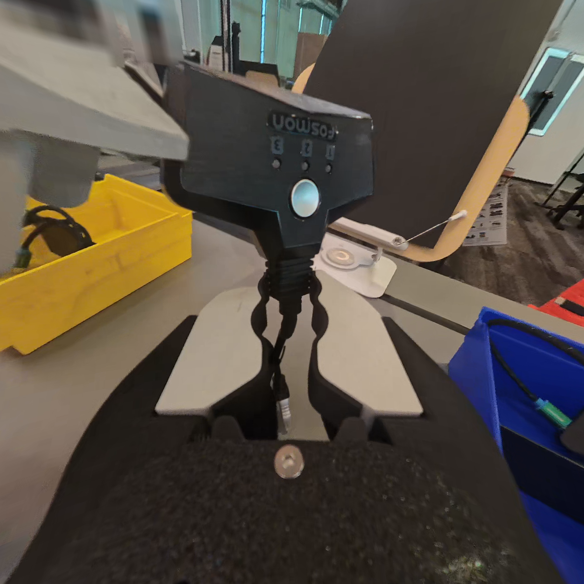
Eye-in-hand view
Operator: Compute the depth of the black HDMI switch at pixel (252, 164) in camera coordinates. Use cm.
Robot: ~8.5 centimetres
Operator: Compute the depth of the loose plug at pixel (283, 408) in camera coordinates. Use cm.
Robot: ~20.5 centimetres
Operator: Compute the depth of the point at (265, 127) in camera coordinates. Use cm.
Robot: ~8.5 centimetres
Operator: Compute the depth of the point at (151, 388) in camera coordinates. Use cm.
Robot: ~6.7 centimetres
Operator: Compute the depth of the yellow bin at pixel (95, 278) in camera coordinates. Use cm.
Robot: ~31.6 centimetres
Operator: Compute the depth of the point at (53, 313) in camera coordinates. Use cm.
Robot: ~28.9 centimetres
